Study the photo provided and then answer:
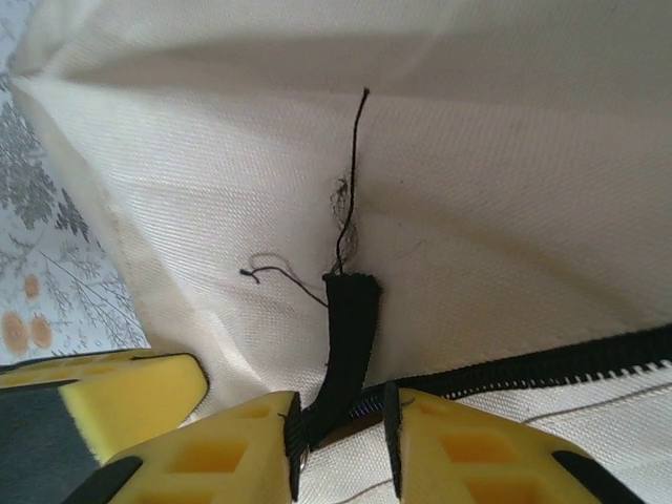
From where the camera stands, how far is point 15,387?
0.383ft

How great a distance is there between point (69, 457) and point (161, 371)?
1.25 inches

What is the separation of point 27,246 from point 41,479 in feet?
0.960

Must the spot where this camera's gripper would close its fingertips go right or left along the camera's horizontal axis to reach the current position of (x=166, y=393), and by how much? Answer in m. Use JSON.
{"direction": "left", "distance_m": 0.057}

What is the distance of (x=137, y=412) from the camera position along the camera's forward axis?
12.3cm

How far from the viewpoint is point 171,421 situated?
0.425ft

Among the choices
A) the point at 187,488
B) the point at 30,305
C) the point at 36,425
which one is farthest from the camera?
the point at 30,305

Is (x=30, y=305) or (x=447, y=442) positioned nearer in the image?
(x=447, y=442)

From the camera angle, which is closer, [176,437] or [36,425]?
[176,437]

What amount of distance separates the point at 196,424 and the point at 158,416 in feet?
0.213

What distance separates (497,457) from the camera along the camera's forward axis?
2.66 inches

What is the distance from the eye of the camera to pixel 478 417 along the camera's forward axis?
0.074 m

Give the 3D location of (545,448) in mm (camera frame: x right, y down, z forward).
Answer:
(32, 31, 63)

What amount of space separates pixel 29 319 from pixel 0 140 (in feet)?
0.496

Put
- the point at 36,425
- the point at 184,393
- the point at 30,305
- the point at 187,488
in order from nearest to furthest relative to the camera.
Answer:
the point at 187,488, the point at 36,425, the point at 184,393, the point at 30,305

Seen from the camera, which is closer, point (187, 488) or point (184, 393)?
point (187, 488)

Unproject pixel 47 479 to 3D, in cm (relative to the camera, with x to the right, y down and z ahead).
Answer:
(-8.0, 6.2, 11.1)

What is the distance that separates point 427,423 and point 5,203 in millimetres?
407

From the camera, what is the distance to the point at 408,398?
0.083 meters

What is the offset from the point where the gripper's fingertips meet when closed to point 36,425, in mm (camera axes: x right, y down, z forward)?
(-85, 12, 18)

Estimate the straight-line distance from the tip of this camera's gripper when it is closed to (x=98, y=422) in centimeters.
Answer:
7.3

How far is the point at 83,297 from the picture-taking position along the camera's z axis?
31.1 centimetres

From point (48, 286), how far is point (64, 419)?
0.269 metres

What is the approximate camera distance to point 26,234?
0.334 metres

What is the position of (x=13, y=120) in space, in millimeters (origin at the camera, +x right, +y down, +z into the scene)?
(-261, -105, 324)

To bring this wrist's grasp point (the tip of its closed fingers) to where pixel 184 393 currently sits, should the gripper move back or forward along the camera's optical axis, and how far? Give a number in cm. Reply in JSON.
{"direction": "forward", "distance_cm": 4.2}

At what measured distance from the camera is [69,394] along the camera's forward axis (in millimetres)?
113
